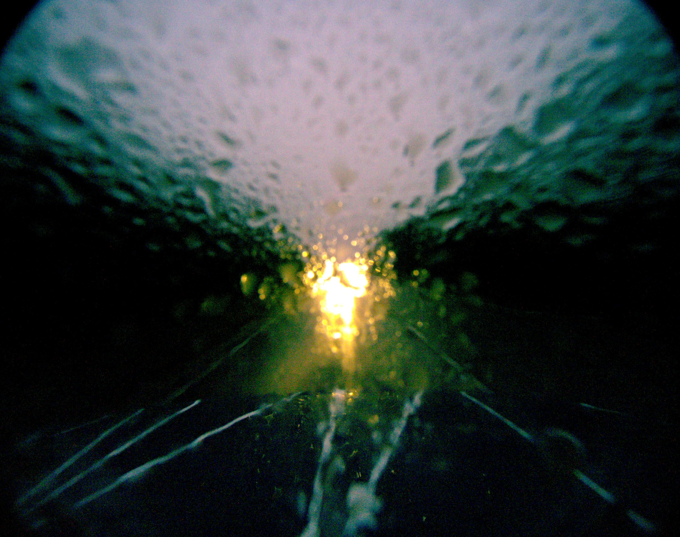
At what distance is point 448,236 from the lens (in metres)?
25.2

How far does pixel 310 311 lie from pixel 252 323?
2.34m

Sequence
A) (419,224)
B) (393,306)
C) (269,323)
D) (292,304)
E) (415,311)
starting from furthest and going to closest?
(419,224), (292,304), (393,306), (415,311), (269,323)

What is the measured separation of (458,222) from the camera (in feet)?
74.2

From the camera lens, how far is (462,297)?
39.2 ft

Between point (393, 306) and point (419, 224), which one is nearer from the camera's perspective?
point (393, 306)

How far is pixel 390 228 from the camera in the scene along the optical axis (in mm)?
66200

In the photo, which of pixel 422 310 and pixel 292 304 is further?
pixel 292 304

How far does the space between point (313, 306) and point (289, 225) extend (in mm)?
56727

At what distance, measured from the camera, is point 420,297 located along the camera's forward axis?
40.9 ft

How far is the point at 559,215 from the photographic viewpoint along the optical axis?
12.1m

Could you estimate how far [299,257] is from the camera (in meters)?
47.1

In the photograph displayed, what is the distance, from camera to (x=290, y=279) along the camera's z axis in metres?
34.6

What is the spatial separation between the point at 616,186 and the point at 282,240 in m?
41.9

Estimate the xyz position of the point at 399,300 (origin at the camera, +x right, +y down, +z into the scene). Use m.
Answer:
(2.87, 1.45, 11.72)

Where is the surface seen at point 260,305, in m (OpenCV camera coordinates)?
(-3.83, 1.62, 11.25)

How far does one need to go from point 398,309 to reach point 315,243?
7.37 m

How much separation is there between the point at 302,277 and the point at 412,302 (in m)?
31.3

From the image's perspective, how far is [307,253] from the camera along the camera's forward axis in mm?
60751

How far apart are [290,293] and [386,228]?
58.6 m

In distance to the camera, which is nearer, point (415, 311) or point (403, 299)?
point (415, 311)

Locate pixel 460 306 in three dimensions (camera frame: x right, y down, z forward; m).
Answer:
(4.79, 1.42, 9.64)

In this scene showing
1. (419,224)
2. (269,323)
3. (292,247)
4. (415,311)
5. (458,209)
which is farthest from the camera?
(292,247)
